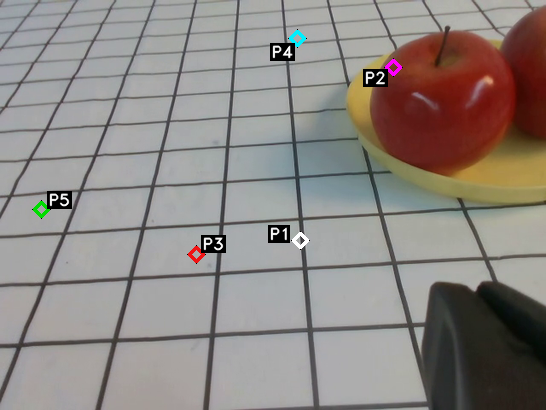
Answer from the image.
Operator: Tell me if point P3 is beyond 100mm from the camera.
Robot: yes
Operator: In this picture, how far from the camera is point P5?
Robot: 340mm
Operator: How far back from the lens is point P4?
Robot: 498mm
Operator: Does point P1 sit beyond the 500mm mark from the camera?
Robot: no
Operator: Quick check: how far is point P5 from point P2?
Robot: 240mm
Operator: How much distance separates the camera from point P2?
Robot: 302mm
